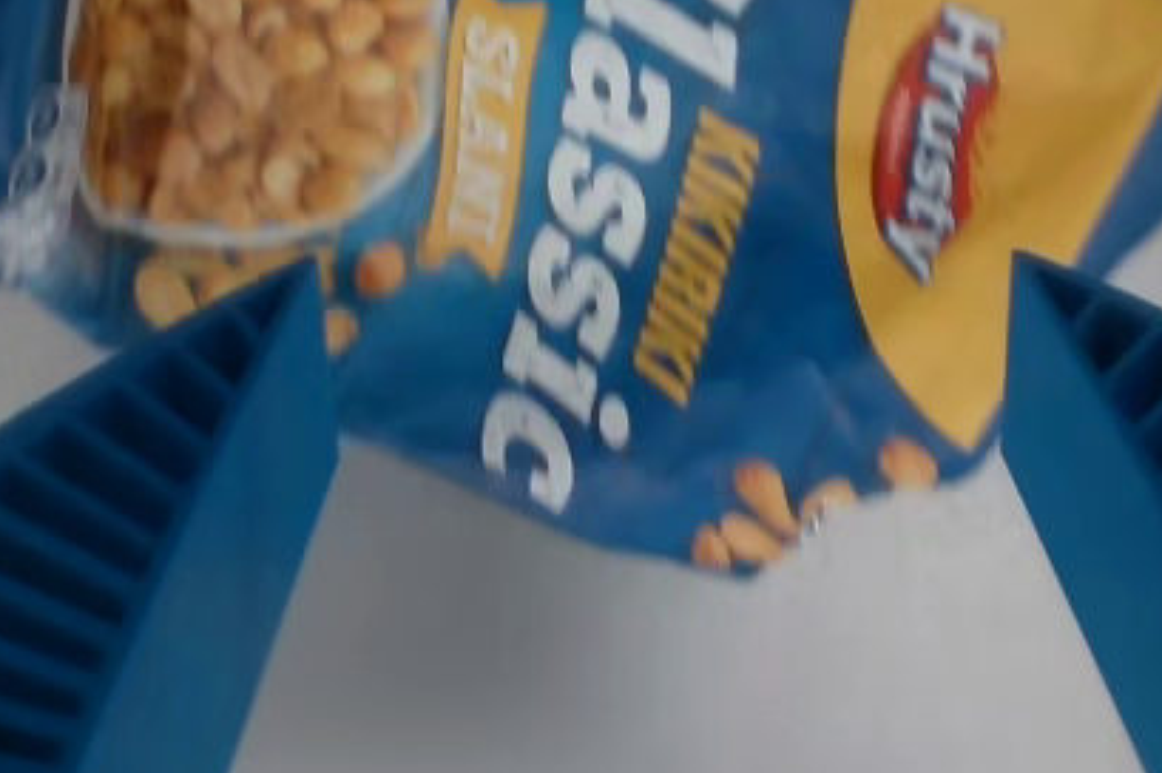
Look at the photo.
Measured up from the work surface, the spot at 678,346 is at 2.3 centimetres.
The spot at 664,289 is 2.0 centimetres above the work surface.
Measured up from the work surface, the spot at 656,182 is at 1.8 centimetres.
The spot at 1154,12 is 3.4 centimetres above the work surface.
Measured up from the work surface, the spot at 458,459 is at 1.8 centimetres.
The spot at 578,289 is 1.6 centimetres above the work surface.
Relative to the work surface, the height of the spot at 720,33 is 2.0 centimetres.
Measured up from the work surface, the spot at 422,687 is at 0.0 centimetres.
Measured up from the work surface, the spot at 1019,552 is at 0.0 centimetres.
